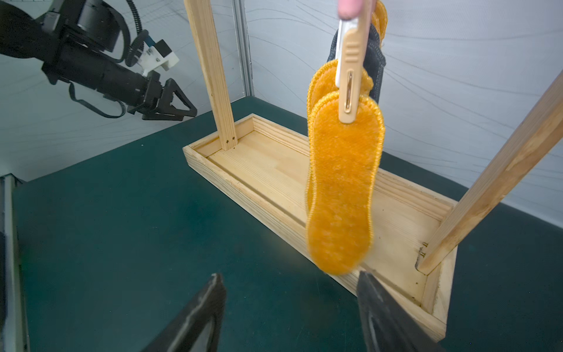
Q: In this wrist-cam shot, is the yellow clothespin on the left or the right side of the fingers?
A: right
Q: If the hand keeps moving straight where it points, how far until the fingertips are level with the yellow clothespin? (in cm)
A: 9.0 cm
